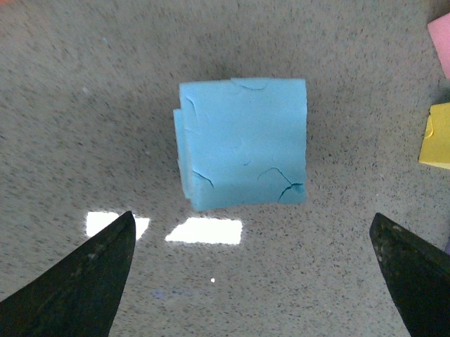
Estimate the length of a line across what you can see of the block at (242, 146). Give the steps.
Actual size ≈ 5.9 cm
Opposite edges: (238, 79), (247, 203)
Size in pixels = √((247 − 238)² + (203 − 79)²) = 124 px
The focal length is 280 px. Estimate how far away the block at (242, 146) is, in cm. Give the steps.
Depth = focal length × actual size / size in pixels = 280 × 5.9 / 124 = 13.3 cm
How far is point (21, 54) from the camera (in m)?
0.218
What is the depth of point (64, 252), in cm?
23.3
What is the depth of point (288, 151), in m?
0.136
